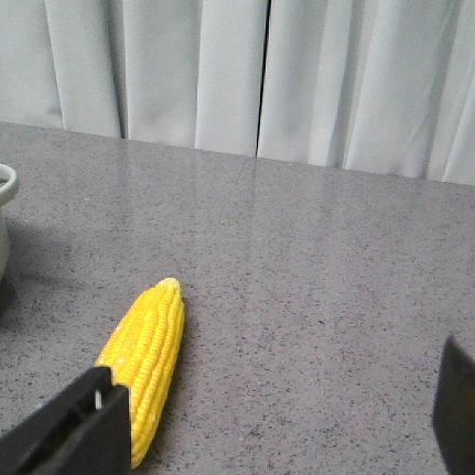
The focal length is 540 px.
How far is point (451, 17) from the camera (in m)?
0.666
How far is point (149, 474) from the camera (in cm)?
33.1
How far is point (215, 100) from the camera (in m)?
0.755
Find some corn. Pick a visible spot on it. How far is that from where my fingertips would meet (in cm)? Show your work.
Where the fingertips would meet: pixel (282, 400), depth ~ 11.7 cm
Corn: pixel (141, 349), depth ~ 35.6 cm
Forward = object depth - fingertip depth = 35.6 - 11.7 = 23.9 cm
Right of the fingertips ~ -8.6 cm
Down from the fingertips ~ 3.2 cm
Straight-line distance = sqrt(forward**2 + right**2 + down**2) = sqrt(23.9**2 + (-8.6)**2 + 3.2**2) = 25.6 cm
